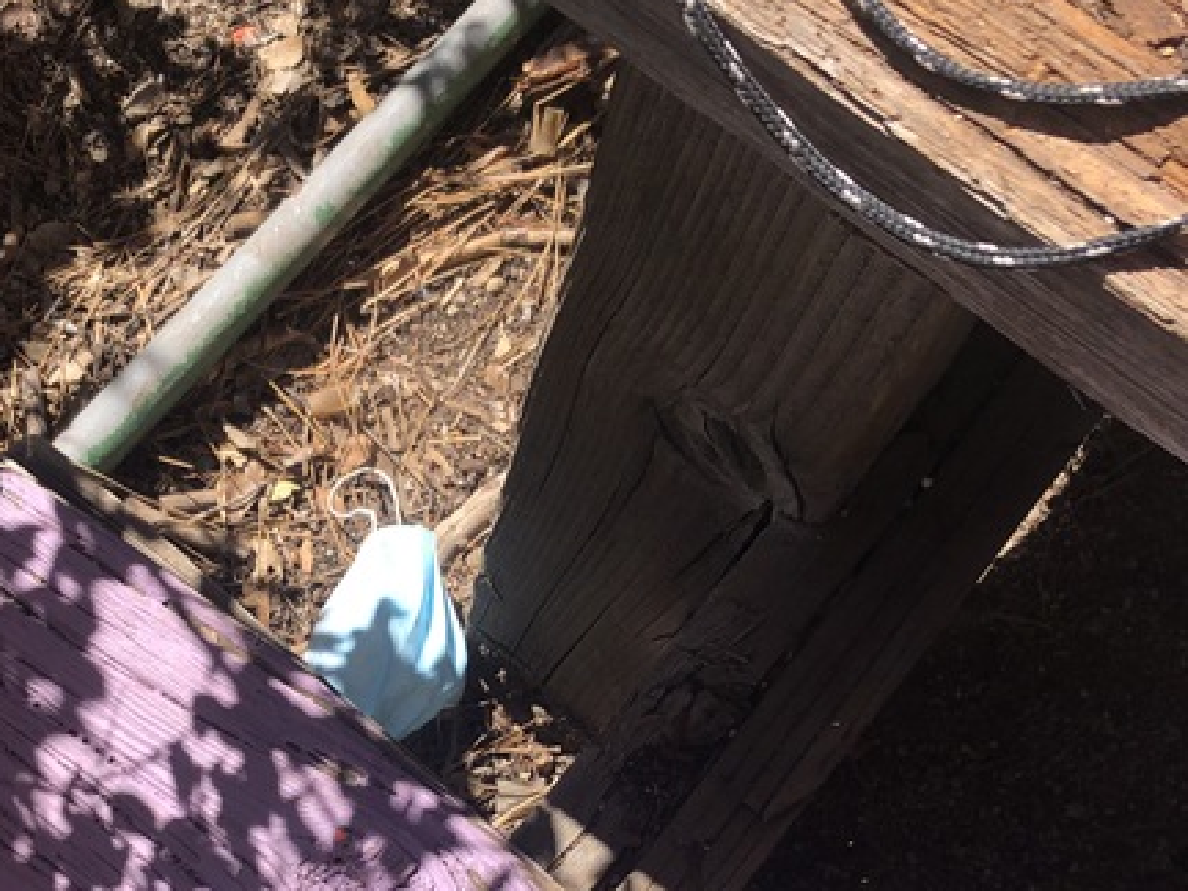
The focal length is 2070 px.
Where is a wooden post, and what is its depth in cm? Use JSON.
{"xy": [694, 397], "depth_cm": 125.0}
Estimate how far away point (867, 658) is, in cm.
134.1
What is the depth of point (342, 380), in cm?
186.8
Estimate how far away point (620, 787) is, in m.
1.380
